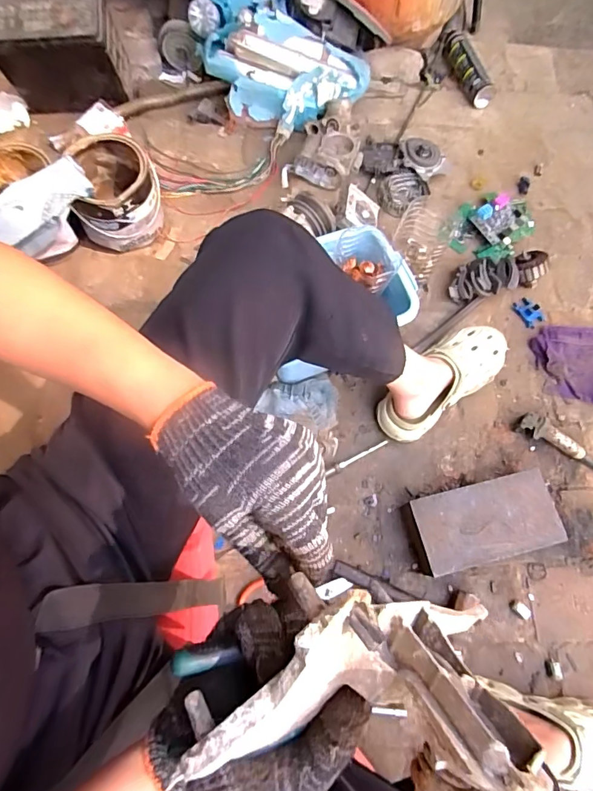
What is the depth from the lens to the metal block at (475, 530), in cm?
75.0
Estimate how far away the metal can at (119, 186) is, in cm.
91.5
